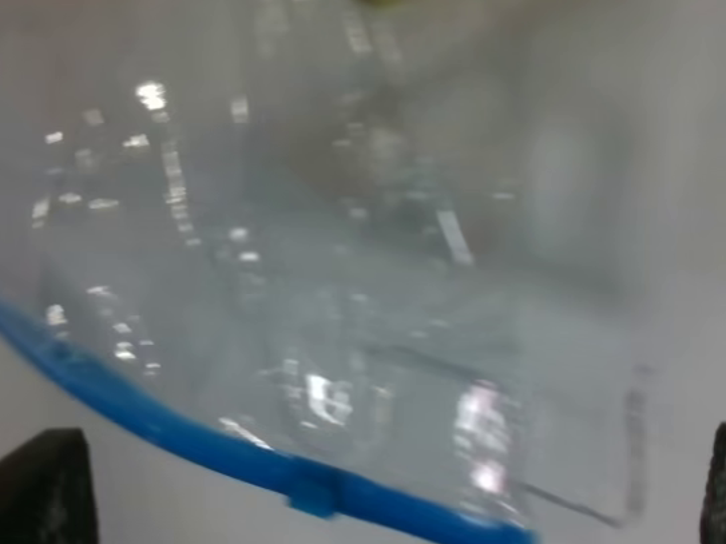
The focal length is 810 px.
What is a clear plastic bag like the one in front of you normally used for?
Storing and sealing small items or food
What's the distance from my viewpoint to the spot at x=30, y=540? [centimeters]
10.9 centimetres
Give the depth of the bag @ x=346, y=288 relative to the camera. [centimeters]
24.8 centimetres
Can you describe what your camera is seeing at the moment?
A clear plastic bag with a blue strip along one edge fills most of the view, lying over a pale surface. The image is blurry, with bright reflections scattered across the wrinkled plastic. Dark parts that look like the tips of my gripper show at the lower left and right edges.
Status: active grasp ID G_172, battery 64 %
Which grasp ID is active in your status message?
G_172
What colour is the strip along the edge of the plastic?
Blue
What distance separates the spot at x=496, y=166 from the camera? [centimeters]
20.9 centimetres
